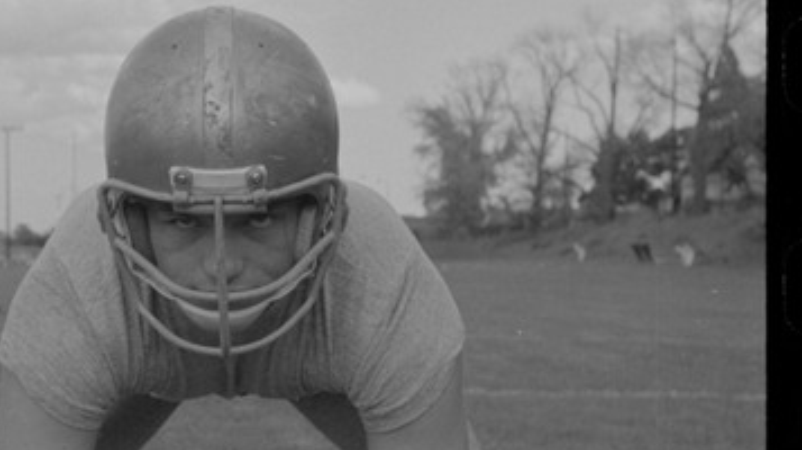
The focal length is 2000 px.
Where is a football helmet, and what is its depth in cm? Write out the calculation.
Location: (221, 160)
Endpoints: (221, 7), (230, 390)
Apparent span = √((230 - 221)² + (390 - 7)²) = 383 px
Real span ≈ 37.3 cm
Distance from the camera = focal length × real span / apparent span = 2000 × 37.3 / 383 = 194.8 cm
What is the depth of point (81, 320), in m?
2.112
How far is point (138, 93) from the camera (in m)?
1.959
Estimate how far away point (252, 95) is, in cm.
193.4
